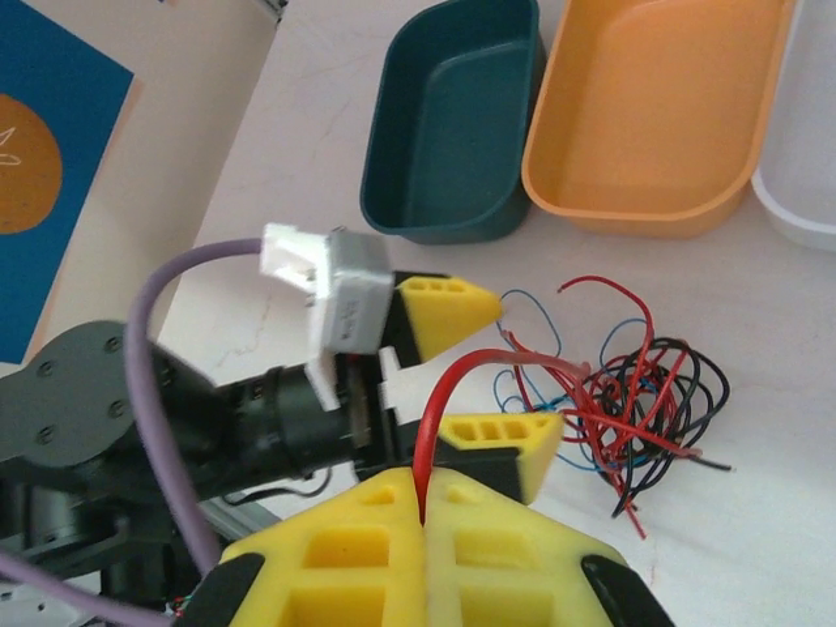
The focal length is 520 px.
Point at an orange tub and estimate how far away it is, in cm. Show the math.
Position in the image: (648, 127)
Endpoints: (545, 81), (764, 131)
Size in the image = sqrt((764 - 545)**2 + (131 - 81)**2) = 225 px
Physical size ~ 17.1 cm
Distance from the camera = focal length * physical size / size in the image = 520 * 17.1 / 225 = 39.5 cm
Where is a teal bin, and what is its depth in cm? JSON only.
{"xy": [463, 71], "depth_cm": 55.3}
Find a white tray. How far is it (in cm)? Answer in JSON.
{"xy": [793, 182], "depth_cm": 36.6}
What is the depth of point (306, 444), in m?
0.242
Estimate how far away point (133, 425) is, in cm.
18.1
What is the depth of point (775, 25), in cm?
39.3
